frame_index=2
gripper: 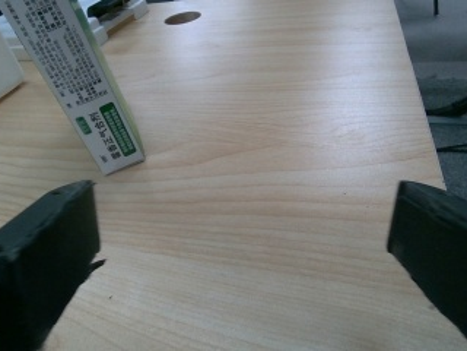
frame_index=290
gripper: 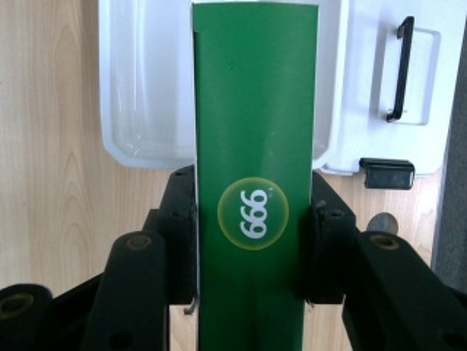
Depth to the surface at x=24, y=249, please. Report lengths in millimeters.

324 mm, roughly.

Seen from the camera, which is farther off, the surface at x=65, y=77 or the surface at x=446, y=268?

The surface at x=446, y=268, I'd say.

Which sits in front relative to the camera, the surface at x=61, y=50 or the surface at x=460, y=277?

The surface at x=61, y=50 is closer.

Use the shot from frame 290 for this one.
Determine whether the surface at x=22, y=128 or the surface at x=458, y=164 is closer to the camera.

The surface at x=22, y=128 is closer.

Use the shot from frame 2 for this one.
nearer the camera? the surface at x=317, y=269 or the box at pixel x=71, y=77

Looks like the surface at x=317, y=269.

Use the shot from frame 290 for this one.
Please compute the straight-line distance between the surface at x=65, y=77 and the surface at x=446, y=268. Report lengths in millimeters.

I get 1416 mm.

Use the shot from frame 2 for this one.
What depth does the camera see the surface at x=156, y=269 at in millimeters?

I'd estimate 140 mm.

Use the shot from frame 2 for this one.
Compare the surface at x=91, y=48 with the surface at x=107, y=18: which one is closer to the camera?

the surface at x=91, y=48

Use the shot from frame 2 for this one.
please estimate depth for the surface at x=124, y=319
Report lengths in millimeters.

Its depth is about 125 mm.

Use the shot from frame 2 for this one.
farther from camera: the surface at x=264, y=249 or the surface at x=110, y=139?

That would be the surface at x=110, y=139.

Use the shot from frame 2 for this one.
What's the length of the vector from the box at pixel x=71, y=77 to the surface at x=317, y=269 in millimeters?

I'd say 145 mm.

